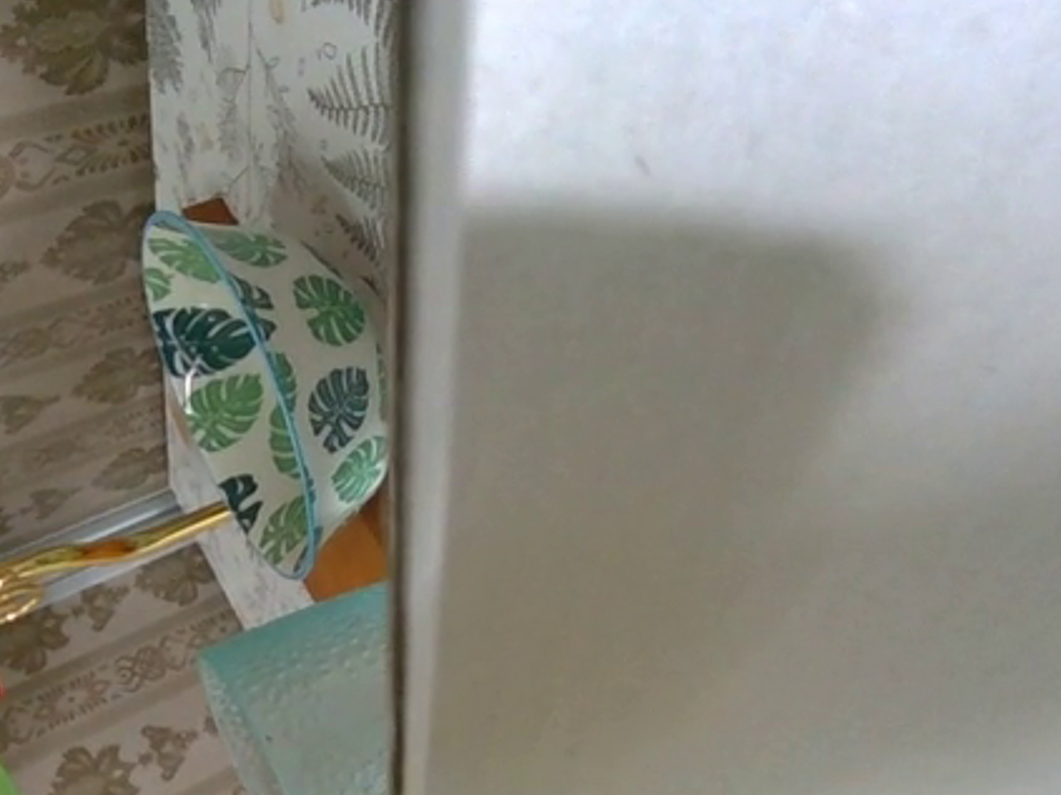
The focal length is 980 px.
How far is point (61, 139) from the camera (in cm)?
45.7
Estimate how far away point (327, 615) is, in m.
0.266
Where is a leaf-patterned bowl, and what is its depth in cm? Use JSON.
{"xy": [267, 337], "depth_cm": 26.1}
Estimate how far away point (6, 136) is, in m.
0.440
